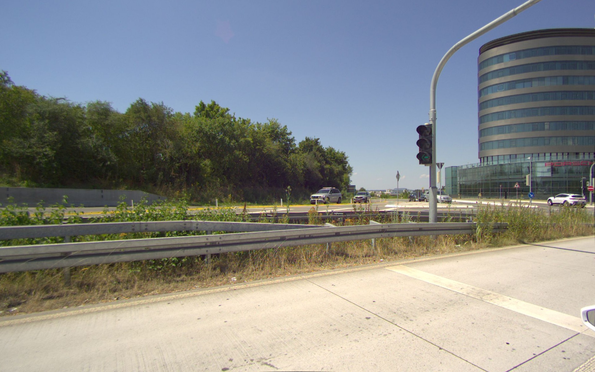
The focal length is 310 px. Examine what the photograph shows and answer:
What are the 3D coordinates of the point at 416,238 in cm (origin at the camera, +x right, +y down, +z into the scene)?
(316, 131, 823)

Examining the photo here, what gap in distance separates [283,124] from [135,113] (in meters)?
21.2

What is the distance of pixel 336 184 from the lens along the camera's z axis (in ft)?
225

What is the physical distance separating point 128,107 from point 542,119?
89.7 metres

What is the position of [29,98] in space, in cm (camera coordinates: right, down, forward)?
(-1709, -549, 1931)

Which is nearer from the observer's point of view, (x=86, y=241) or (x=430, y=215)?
(x=86, y=241)

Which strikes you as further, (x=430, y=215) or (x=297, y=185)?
(x=297, y=185)

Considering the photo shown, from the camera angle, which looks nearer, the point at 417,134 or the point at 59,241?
the point at 59,241

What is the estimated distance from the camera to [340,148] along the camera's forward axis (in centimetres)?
6539

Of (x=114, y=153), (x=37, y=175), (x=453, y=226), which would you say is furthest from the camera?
(x=114, y=153)

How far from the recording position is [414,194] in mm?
36761

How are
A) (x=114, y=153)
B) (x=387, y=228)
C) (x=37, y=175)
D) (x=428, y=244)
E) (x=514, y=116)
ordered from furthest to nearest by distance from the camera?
(x=514, y=116) > (x=114, y=153) > (x=37, y=175) > (x=428, y=244) > (x=387, y=228)

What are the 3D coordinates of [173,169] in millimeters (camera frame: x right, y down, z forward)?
(-11007, -1578, 26617)

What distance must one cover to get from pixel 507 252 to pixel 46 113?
969 inches

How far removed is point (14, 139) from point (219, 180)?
14.4 m

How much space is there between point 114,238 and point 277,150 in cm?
3384

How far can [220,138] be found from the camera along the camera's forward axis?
28439 mm

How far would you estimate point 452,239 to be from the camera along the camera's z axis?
923cm

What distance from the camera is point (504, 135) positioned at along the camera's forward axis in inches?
3058

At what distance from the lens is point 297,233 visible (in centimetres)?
608

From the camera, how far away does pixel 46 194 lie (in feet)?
59.7

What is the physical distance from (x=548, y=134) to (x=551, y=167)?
14.1 m

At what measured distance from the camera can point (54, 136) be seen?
18.8 m
